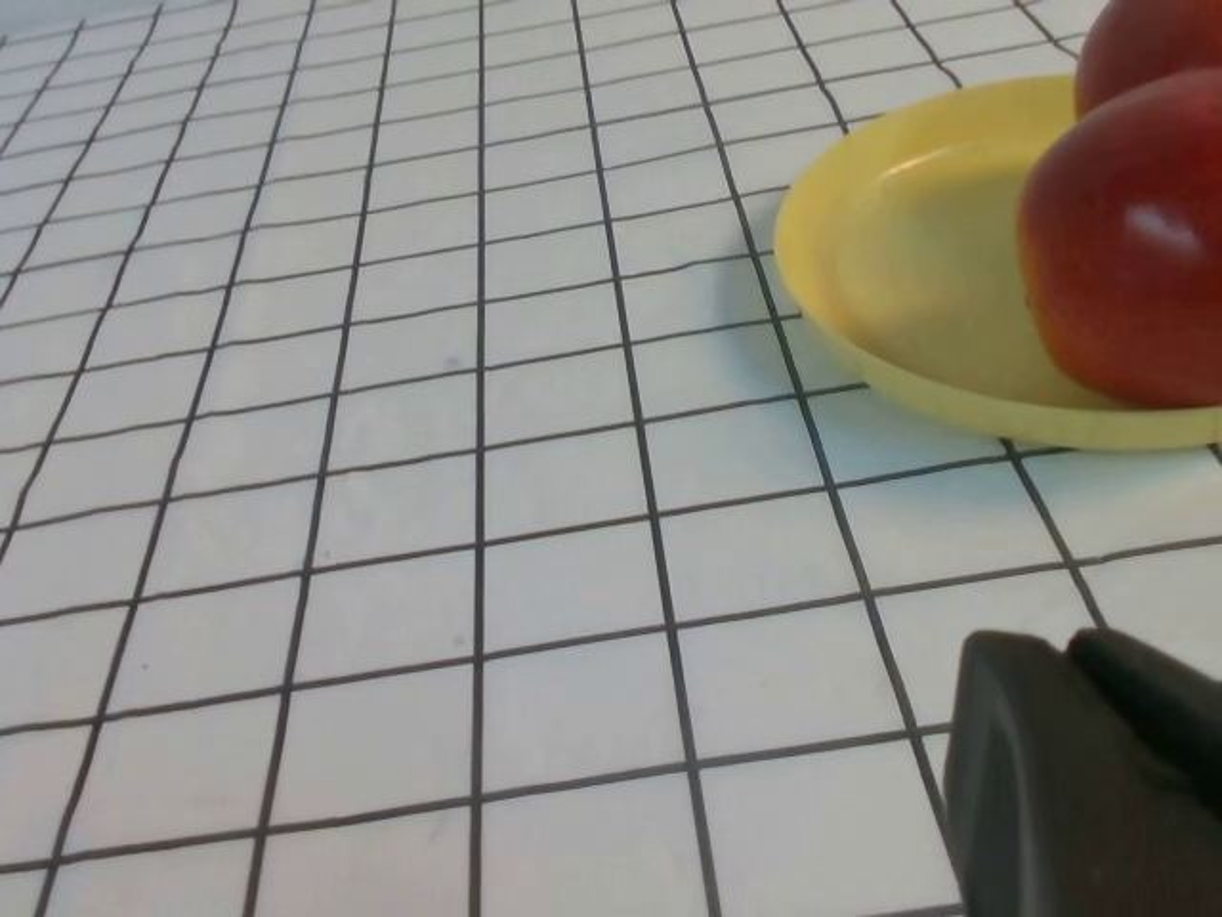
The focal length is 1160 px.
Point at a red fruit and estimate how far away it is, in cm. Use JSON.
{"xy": [1121, 199], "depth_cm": 27.1}
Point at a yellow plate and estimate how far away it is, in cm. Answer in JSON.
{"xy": [898, 256], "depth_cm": 38.1}
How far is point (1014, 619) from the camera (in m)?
0.273
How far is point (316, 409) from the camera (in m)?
0.376
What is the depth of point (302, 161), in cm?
51.1
